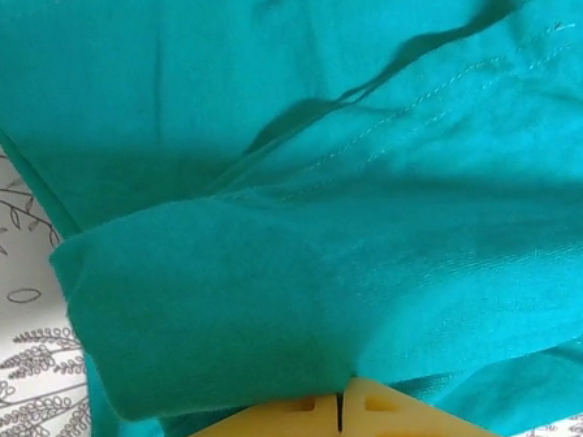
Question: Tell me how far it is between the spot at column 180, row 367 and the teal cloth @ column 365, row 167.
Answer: 0.079 m.

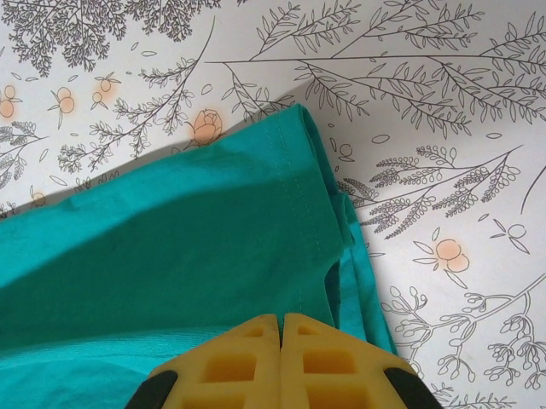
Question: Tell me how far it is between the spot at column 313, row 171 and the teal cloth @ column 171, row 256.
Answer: 0.094 m.

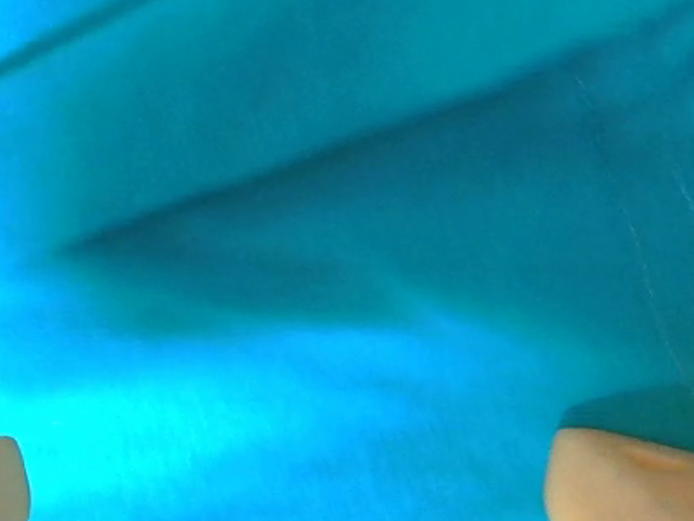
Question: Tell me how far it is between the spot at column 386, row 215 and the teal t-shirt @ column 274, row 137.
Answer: 0.020 m.

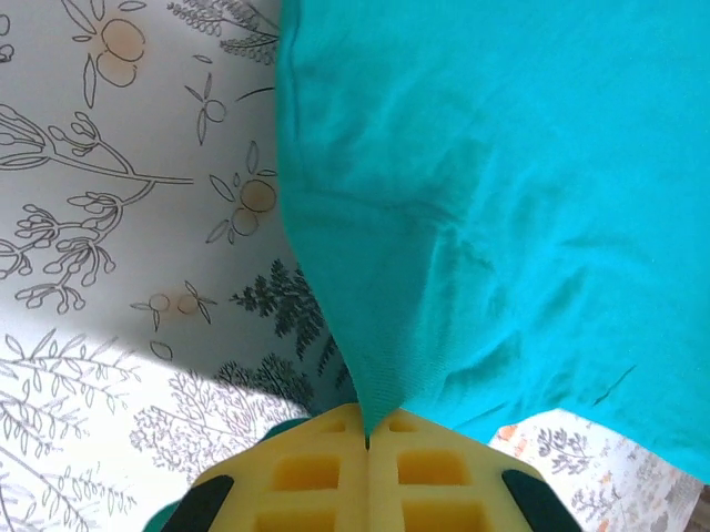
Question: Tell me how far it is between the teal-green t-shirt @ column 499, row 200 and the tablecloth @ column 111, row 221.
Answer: 0.166 m.

